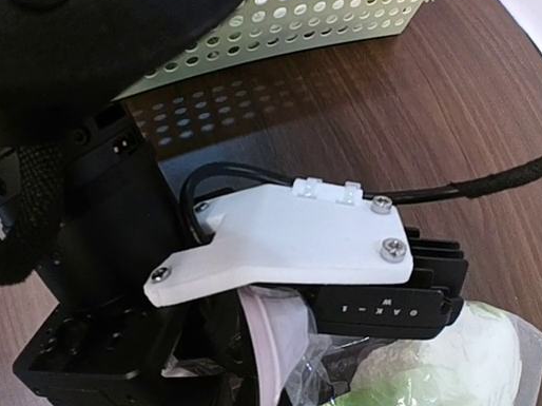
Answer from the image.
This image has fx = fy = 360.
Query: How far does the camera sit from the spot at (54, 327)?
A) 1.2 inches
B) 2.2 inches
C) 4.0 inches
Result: C)
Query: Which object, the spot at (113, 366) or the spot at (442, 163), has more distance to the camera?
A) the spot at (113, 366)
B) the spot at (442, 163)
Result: B)
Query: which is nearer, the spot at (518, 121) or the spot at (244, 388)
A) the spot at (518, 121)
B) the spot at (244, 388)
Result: B)
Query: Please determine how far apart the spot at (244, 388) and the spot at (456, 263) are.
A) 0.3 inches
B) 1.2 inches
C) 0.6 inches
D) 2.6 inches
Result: D)
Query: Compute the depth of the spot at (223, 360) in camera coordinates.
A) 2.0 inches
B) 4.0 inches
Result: B)
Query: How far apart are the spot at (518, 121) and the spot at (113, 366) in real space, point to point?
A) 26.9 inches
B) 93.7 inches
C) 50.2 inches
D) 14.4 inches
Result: D)
